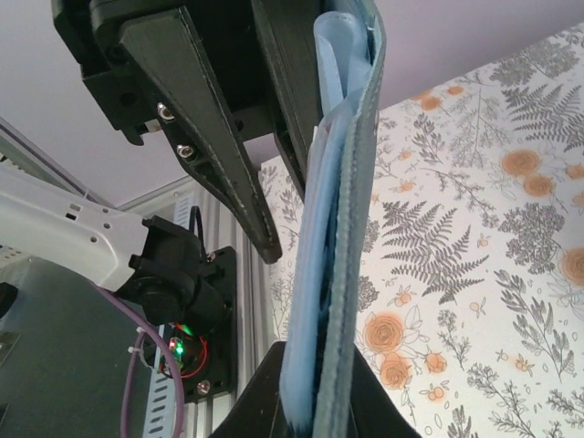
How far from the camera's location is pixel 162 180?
0.725 meters

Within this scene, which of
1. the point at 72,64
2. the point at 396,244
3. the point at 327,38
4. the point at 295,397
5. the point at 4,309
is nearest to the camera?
the point at 295,397

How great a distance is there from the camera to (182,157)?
0.151 m

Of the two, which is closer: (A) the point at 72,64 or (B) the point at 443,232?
(B) the point at 443,232

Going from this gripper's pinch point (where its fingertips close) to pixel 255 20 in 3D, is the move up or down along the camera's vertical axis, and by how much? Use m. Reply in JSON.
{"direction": "up", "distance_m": 0.094}

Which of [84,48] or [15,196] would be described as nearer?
[84,48]

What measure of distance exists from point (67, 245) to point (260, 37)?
29.7 cm

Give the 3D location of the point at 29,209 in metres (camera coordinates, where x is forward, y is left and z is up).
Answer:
(0.325, 0.212, 0.008)

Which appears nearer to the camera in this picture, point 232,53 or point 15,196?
point 232,53

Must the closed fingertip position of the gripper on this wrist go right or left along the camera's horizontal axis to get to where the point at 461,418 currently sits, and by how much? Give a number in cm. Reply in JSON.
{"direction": "right", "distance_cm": 13.3}

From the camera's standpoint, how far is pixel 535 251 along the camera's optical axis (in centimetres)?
36.9

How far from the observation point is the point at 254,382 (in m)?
0.071

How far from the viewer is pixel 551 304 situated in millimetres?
334

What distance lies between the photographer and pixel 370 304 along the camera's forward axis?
1.355 ft

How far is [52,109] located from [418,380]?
2.054ft

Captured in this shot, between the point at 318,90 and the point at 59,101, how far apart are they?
2.013 feet

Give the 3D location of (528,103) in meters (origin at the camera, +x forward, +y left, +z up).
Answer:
(0.484, -0.303, 0.148)

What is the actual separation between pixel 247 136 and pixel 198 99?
0.060 meters

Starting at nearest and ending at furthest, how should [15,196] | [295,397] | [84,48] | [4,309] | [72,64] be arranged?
[295,397] → [84,48] → [15,196] → [72,64] → [4,309]

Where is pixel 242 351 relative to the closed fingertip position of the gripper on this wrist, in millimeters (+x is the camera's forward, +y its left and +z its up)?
(351, 63, -116)

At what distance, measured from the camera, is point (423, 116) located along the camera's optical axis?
55.6 centimetres

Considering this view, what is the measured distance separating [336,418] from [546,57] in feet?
2.051

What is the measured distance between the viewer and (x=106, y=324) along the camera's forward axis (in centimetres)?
57.1

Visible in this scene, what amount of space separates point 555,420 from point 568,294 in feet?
0.356

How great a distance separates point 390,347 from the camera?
0.376 metres

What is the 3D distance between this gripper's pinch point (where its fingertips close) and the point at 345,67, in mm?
77

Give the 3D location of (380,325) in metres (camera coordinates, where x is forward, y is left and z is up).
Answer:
(0.394, -0.090, -0.108)
